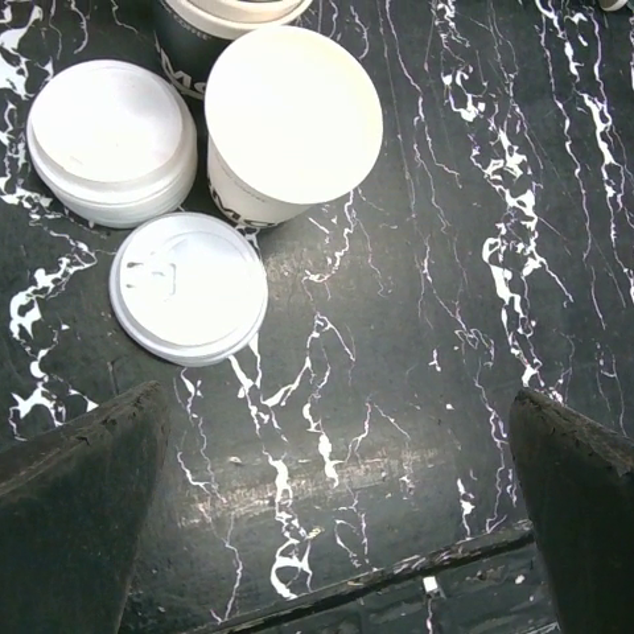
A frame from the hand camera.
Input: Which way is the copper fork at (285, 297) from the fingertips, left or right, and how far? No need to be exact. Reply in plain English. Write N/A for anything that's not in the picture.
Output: N/A
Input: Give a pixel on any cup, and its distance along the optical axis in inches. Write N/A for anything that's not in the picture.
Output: (292, 119), 11 in
